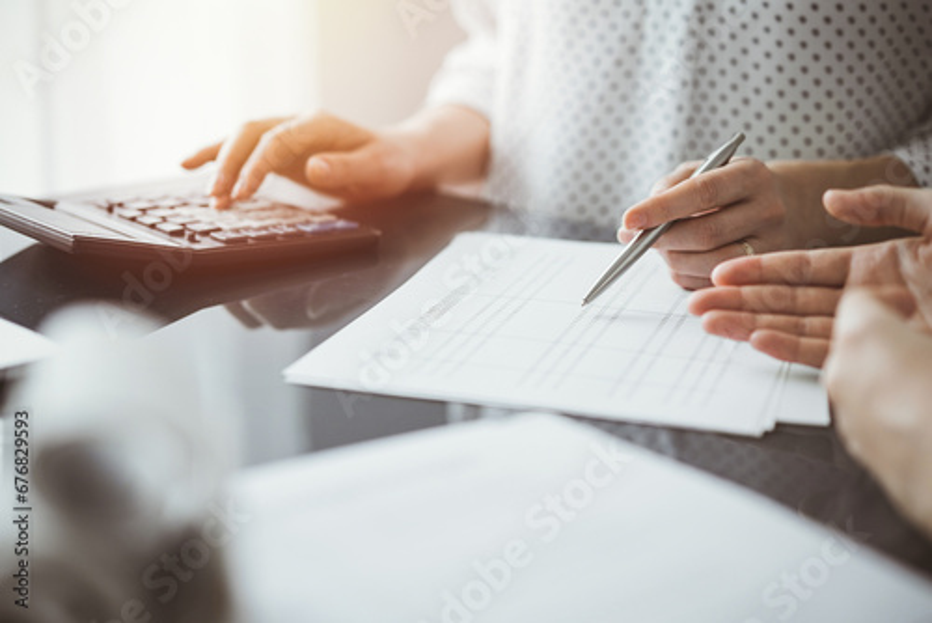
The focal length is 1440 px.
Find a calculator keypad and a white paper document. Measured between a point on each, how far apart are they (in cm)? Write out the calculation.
Calculator keypad: pixel (224, 222), depth: about 95.9 cm
White paper document: pixel (558, 342), depth: about 80.5 cm
Gap in the image plane: about 22.6 cm
Depth gap = 95.9 - 80.5 = 15.4 cm
Distance = sqrt(gap in the image plane^2 + depth gap^2) = sqrt(22.6^2 + 15.4^2) = 27.3 cm
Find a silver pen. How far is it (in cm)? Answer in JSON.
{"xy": [660, 230], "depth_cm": 89.2}
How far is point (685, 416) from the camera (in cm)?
72.2
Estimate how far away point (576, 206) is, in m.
1.270
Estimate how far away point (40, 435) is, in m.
0.706
